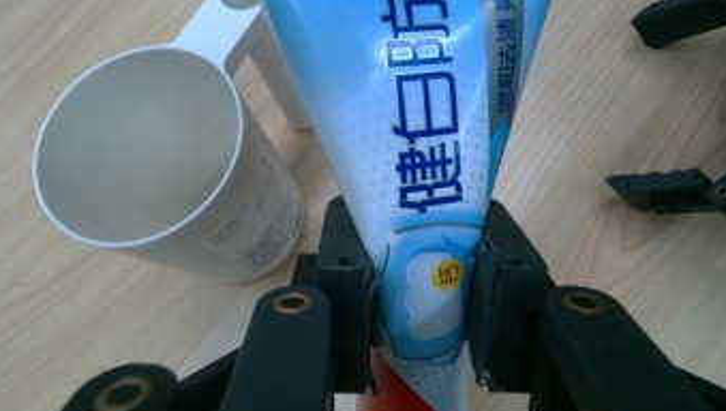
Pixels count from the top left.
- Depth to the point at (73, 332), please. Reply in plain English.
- 9.4 inches.
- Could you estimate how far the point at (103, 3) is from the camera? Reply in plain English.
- 12.2 inches, roughly.
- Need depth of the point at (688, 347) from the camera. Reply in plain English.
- I'd say 8.0 inches.
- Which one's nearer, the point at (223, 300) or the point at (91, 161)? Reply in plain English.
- The point at (91, 161) is the nearer one.
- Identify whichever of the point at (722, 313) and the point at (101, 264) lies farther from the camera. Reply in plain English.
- Probably the point at (101, 264).
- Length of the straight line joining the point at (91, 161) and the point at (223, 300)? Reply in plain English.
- 3.7 inches or so.
